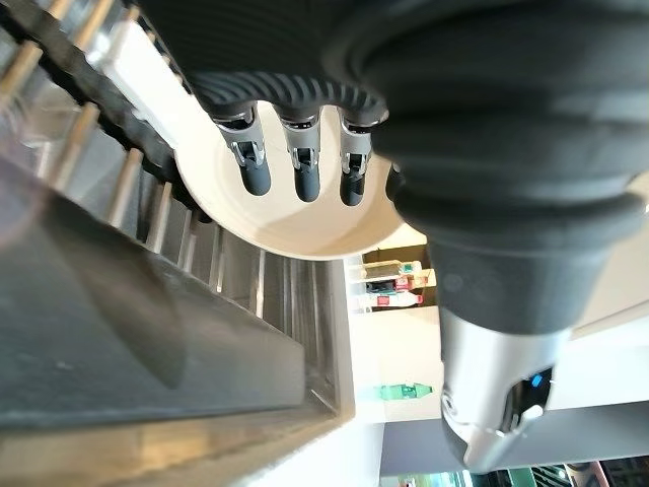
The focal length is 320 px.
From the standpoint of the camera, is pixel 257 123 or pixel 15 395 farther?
pixel 257 123

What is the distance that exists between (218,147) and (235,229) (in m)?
0.094

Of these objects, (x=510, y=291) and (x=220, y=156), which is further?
(x=220, y=156)

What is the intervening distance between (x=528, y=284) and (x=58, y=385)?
10.7 centimetres

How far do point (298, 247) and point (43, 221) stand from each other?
0.684ft

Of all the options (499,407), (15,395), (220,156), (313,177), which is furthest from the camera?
(220,156)

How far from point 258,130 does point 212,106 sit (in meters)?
0.044

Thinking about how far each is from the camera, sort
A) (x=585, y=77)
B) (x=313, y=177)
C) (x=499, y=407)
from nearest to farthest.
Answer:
(x=585, y=77) < (x=499, y=407) < (x=313, y=177)

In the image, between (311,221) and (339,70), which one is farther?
(311,221)

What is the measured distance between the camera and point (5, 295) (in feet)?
0.226

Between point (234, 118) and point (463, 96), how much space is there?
9.5cm

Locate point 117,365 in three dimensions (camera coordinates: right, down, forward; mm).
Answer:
(-62, 30, 92)

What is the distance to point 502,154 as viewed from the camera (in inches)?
2.05

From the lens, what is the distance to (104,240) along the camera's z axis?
0.344 feet

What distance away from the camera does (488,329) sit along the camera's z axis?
7.3cm

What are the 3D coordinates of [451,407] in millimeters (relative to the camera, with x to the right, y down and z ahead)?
(37, 45, 97)

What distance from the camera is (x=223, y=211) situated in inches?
10.92

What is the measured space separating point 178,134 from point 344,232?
0.169m

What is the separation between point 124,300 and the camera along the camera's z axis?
0.102 metres

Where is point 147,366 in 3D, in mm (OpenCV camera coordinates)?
(-59, 34, 102)

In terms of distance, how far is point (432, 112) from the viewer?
57 millimetres

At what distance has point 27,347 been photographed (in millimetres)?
70

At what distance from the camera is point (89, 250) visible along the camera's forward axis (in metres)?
0.098
